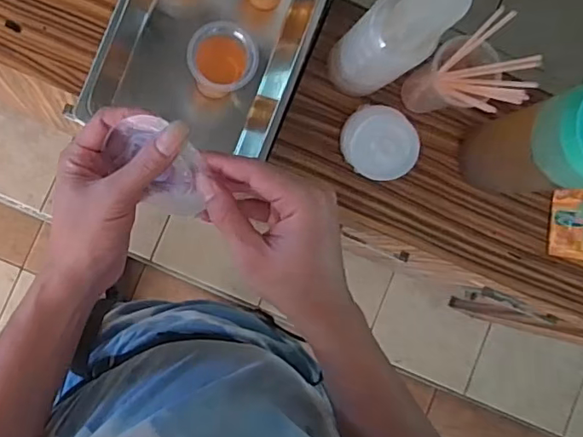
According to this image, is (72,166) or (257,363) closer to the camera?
(72,166)

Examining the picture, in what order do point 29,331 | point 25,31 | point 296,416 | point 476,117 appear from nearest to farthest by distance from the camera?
point 29,331
point 296,416
point 25,31
point 476,117

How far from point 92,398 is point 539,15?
151.3 centimetres

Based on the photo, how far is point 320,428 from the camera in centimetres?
41.8

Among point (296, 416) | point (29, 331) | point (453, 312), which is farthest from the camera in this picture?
point (453, 312)

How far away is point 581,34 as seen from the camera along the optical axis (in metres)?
1.591

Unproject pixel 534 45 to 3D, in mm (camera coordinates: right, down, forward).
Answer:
(601, -446, 1539)

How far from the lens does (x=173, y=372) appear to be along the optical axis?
39.6 centimetres

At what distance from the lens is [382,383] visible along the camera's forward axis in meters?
0.399

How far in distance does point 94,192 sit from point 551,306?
80.1 cm

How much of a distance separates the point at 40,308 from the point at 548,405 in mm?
1537

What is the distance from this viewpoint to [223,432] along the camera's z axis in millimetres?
334

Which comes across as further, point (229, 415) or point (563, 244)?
point (563, 244)

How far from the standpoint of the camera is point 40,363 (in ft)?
1.165

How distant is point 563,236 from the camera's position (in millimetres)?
881

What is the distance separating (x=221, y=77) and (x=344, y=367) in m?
0.478

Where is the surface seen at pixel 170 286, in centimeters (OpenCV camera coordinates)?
(-32.6, 18.1, 136.5)

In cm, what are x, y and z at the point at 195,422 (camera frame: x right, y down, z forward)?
(-6.3, 13.0, 33.0)

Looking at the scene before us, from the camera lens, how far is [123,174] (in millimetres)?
353

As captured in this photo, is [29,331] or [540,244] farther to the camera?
[540,244]

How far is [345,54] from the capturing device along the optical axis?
2.430 feet

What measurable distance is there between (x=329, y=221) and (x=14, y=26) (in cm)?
57.3

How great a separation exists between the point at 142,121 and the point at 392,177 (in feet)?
1.595
